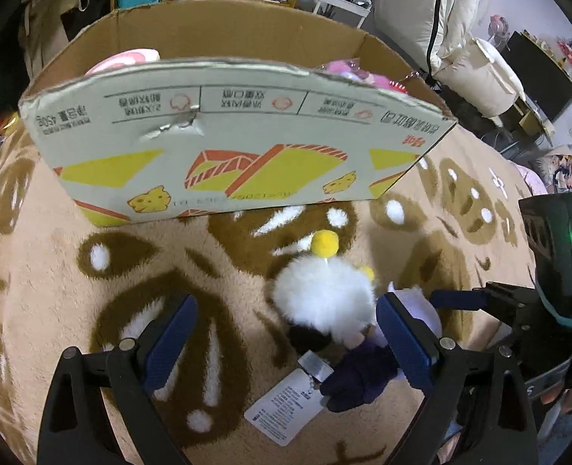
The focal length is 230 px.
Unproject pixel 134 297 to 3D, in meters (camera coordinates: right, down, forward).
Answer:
(-0.096, 0.041, 0.122)

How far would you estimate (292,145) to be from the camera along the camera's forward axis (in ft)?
0.362

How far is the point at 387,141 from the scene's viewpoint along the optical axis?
0.125 m

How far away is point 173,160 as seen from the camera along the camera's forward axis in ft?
0.315

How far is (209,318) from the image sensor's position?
0.135 meters

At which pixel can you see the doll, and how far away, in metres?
[328,300], 0.117 metres

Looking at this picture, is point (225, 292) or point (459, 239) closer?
point (225, 292)

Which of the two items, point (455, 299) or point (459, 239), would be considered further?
point (459, 239)

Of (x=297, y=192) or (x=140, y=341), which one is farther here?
(x=297, y=192)

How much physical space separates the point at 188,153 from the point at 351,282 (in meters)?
0.109

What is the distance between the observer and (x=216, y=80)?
0.064 metres

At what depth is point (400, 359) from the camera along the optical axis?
0.076 meters

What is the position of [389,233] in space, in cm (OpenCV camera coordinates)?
(9.7, 0.1, 20.6)

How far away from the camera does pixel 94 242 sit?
122 millimetres

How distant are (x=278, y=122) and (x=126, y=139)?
0.066 metres

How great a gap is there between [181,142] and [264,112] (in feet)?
0.122

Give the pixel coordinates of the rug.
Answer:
(44, 285)

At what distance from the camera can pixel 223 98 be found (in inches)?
2.89

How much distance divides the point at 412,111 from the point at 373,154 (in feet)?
0.134

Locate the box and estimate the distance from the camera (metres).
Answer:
(234, 142), 0.098 metres
